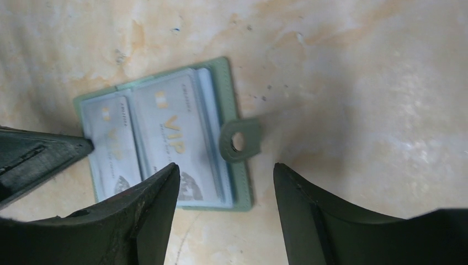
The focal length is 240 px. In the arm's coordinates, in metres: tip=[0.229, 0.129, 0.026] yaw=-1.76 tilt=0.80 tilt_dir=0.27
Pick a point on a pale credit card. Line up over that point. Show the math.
Pale credit card: pixel (168, 113)
Going straight down, the gripper lands at: (237, 160)
Offset right in the picture ≈ -0.047 m
Offset up in the picture ≈ 0.032 m
Picture right, in the arm's axes = (cos(yaw), sin(yaw)) = (cos(-1.76), sin(-1.76)) = (-0.188, -0.982)
Picture up, in the arm's axes = (-sin(yaw), cos(yaw)) = (0.982, -0.188)
Move = offset right × picture right + offset up × picture up = -0.047 × (-0.188, -0.982) + 0.032 × (0.982, -0.188) = (0.040, 0.040) m
New position = tip + move = (0.229, 0.129) + (0.040, 0.040) = (0.269, 0.169) m
Distance to move = √(0.040² + 0.040²) = 0.057 m
Lined up already (within 0.02 m)? 0.057 ≥ 0.02, so no
